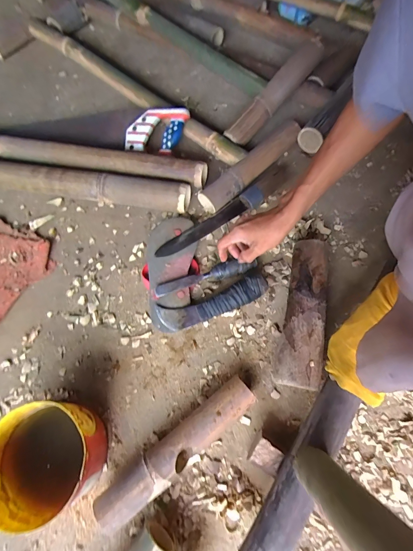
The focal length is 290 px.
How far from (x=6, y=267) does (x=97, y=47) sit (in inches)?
28.42

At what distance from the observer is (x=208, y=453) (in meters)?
0.464

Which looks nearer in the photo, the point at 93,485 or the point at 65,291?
the point at 93,485

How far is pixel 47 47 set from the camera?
83.8 cm

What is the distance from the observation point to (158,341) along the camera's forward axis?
535 mm

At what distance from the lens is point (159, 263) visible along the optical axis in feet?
1.864

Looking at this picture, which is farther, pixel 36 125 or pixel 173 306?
pixel 36 125

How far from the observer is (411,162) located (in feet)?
2.064

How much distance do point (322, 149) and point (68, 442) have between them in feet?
1.841

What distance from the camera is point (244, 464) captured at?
459 mm

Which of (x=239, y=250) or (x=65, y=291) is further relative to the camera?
(x=65, y=291)

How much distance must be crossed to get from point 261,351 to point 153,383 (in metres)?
0.199

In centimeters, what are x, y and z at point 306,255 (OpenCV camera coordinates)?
(17.9, -3.6, 51.9)

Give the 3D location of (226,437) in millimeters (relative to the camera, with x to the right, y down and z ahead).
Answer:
(32, 264, 474)

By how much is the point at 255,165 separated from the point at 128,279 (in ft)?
1.147

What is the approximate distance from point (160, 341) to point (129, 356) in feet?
0.204

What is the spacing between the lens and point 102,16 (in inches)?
34.16

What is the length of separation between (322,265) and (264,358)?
19.3 cm

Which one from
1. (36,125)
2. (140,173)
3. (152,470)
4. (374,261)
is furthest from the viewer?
(36,125)

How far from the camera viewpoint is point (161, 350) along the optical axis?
0.530m

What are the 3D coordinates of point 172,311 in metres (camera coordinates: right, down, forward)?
(-0.062, 0.066, 0.533)

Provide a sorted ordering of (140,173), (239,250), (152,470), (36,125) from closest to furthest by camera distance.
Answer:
(152,470) → (239,250) → (140,173) → (36,125)

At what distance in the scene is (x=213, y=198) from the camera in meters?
0.594
